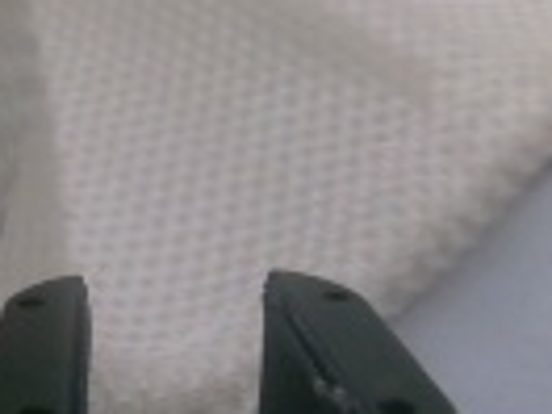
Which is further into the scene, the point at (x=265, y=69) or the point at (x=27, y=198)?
point at (x=265, y=69)
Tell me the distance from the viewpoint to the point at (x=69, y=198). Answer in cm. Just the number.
15.6
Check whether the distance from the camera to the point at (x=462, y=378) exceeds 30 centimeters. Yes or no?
no
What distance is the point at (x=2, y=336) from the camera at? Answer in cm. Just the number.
8.4
